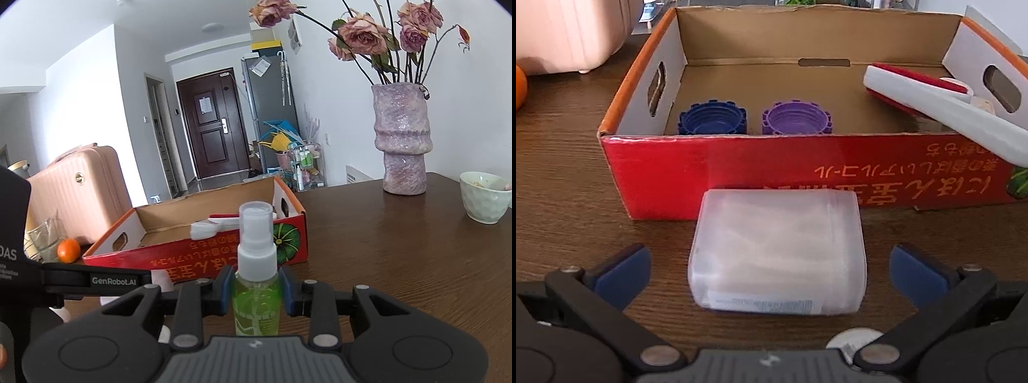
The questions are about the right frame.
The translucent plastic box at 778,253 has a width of three inches.
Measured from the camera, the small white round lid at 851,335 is six inches away.
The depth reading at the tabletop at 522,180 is ten inches.
